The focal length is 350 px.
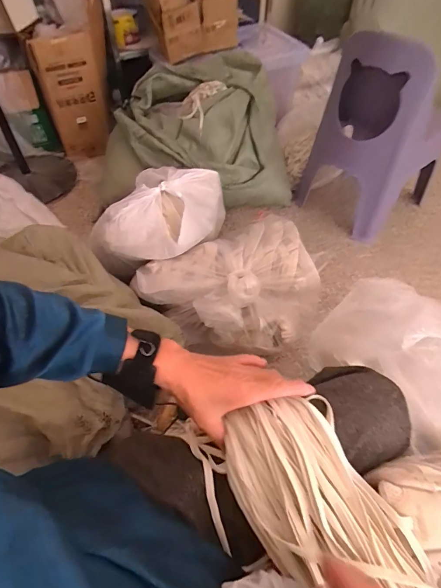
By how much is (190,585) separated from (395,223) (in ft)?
4.286

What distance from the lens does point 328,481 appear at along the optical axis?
0.349 m

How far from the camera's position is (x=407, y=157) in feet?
3.494

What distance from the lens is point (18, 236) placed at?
0.726m

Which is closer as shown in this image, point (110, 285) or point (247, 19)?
point (110, 285)

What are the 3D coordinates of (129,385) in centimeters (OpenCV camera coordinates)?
(-10.6, 10.6, 39.3)

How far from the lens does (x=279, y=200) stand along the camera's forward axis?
1.331m

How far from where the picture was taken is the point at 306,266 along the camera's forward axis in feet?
2.878

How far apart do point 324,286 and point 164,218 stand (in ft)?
1.843

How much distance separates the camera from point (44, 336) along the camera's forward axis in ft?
1.061

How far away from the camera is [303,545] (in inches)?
12.68

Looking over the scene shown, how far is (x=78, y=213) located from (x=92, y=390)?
0.891 m

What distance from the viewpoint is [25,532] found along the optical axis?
0.196m

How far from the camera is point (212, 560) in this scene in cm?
31.7

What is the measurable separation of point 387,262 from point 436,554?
3.256 ft

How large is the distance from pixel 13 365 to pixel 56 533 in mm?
163

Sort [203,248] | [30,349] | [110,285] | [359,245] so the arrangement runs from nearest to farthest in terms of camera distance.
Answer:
[30,349]
[110,285]
[203,248]
[359,245]

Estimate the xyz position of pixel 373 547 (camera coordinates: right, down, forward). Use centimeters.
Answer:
(13.3, 22.3, 31.3)

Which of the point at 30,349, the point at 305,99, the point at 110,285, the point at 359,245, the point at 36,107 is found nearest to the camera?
the point at 30,349

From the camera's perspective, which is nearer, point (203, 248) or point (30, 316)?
point (30, 316)

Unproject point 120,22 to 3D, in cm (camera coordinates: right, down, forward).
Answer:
(-36.6, -98.7, 124.3)

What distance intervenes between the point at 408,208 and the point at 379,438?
117.7 cm

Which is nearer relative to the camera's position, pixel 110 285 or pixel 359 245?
pixel 110 285
